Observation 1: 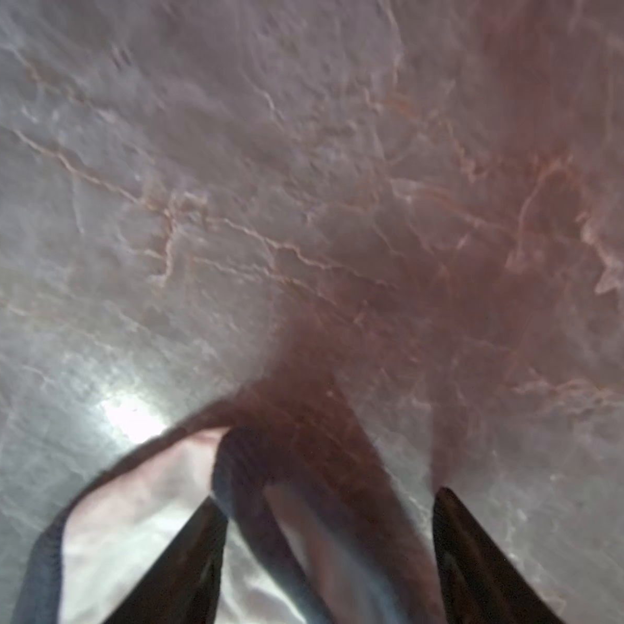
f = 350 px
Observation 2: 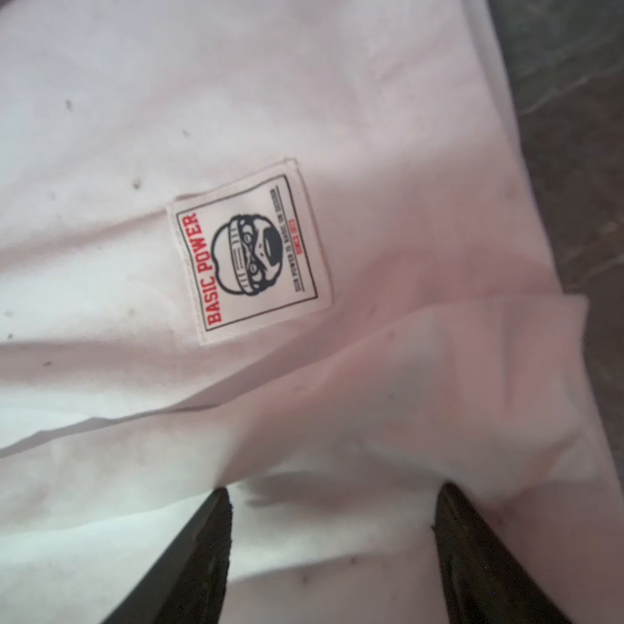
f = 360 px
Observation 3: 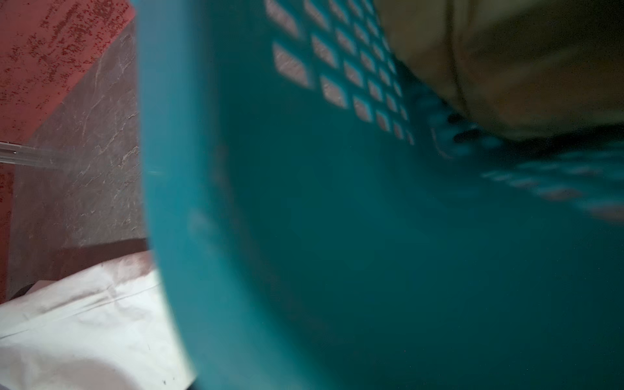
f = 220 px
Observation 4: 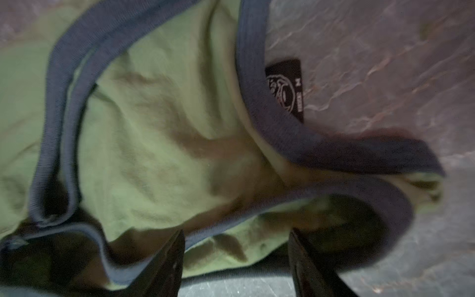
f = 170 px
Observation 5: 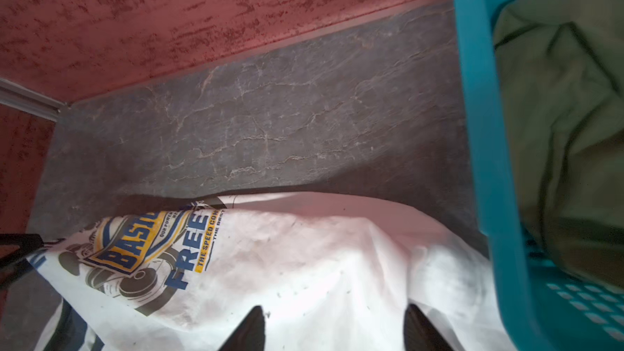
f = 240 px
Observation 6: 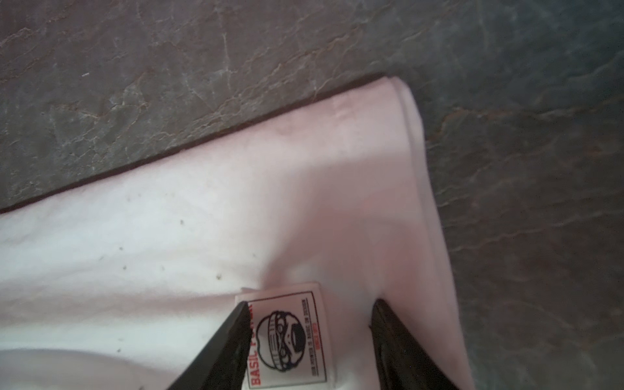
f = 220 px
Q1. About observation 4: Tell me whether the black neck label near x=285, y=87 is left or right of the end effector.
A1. right

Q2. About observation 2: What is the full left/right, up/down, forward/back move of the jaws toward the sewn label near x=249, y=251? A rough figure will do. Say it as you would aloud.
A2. left two centimetres, then up six centimetres, then forward three centimetres

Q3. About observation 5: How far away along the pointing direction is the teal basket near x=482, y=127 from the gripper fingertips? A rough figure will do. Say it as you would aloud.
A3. six centimetres

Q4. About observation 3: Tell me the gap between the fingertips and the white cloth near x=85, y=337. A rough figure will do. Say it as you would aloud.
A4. twenty-eight centimetres

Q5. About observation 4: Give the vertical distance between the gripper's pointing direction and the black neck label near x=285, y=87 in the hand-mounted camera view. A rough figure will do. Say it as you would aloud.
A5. up seven centimetres

